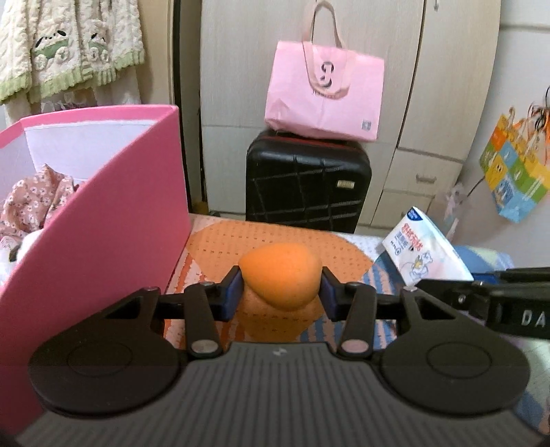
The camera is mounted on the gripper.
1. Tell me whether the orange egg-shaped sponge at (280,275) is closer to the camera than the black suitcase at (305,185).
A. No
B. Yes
B.
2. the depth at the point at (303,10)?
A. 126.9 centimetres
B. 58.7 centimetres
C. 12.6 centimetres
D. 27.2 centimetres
B.
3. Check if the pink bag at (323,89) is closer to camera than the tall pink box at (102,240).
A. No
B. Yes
A.
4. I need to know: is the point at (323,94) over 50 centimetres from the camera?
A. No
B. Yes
B.
